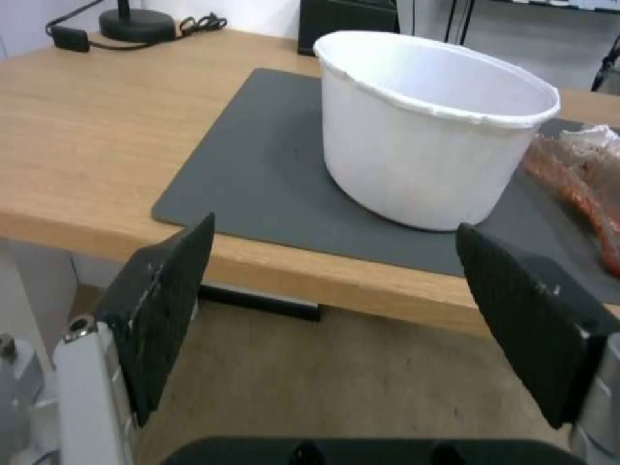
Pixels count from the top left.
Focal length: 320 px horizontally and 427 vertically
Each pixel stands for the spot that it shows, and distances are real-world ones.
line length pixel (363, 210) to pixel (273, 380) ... 33.8 inches
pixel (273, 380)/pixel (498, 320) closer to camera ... pixel (498, 320)
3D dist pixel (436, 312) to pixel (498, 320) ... 6.4 inches
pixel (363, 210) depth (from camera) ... 11.9 inches
